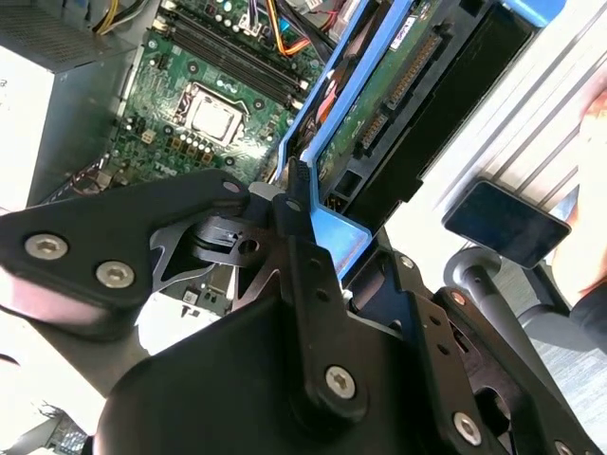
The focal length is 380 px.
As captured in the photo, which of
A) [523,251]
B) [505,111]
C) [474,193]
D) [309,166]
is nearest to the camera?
[309,166]

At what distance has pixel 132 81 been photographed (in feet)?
1.282

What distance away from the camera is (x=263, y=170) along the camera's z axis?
0.441 m

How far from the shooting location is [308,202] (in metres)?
0.124

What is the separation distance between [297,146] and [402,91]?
0.326 feet

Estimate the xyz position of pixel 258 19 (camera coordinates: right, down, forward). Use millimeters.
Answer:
(-41, -191, 345)

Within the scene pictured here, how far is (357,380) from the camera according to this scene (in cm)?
6.6

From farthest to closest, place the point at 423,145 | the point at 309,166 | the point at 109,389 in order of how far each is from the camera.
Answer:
1. the point at 309,166
2. the point at 423,145
3. the point at 109,389

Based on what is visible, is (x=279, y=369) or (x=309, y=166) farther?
(x=309, y=166)

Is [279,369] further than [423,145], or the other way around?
[423,145]

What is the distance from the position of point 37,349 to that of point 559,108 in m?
0.513

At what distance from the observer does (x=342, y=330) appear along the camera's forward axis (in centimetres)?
7.5

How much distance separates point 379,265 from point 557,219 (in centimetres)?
46.9

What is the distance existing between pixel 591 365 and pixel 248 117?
2364 millimetres

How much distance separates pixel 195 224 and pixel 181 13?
330 millimetres

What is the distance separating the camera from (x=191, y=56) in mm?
376

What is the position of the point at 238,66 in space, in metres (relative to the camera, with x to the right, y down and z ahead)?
(-0.064, -0.160, 0.376)

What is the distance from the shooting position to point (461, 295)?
120 mm

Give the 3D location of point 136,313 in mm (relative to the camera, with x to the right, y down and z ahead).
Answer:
(-29, 16, 66)

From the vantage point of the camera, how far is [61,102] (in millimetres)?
281

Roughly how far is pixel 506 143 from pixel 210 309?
0.383 meters

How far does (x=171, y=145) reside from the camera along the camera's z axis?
425 mm

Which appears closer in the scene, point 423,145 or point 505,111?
point 423,145
